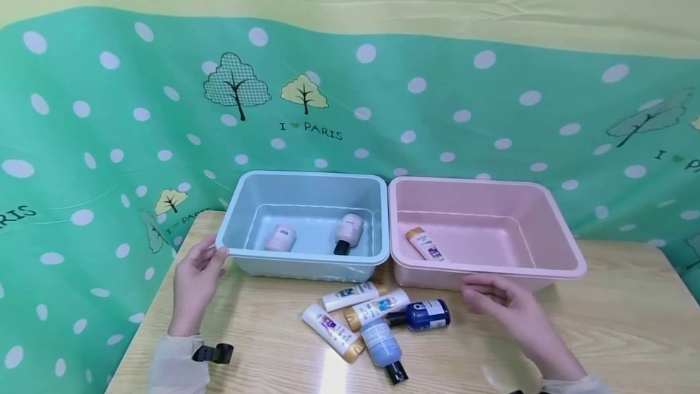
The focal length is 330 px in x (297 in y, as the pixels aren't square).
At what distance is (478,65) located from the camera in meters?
0.458

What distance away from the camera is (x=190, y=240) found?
72.2 cm

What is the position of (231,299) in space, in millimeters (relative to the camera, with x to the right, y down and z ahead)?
(-231, 220, 619)

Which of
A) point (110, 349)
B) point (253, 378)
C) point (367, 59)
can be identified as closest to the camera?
point (367, 59)

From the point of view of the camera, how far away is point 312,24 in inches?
16.55

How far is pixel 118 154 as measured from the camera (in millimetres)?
526

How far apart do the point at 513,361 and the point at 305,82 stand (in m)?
0.601

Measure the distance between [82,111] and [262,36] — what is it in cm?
28.4

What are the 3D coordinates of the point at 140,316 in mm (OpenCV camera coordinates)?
(-384, 242, 568)

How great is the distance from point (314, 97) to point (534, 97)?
1.037ft

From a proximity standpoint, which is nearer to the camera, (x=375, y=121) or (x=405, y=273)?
(x=375, y=121)

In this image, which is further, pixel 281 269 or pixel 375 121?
pixel 281 269

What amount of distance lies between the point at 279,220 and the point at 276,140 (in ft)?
0.778

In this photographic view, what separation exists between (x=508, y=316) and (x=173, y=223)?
2.227ft

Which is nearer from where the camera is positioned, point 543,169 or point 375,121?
point 375,121

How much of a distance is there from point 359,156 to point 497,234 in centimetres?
36.5

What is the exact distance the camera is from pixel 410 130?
0.560 metres

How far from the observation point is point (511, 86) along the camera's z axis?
0.479m

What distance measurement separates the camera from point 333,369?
0.534 metres

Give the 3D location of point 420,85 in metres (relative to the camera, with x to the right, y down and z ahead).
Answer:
(0.101, -0.181, 0.491)

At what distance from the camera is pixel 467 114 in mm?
530

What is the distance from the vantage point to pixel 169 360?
396 millimetres

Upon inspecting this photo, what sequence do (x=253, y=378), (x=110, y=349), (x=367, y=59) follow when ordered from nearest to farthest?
(x=367, y=59)
(x=253, y=378)
(x=110, y=349)
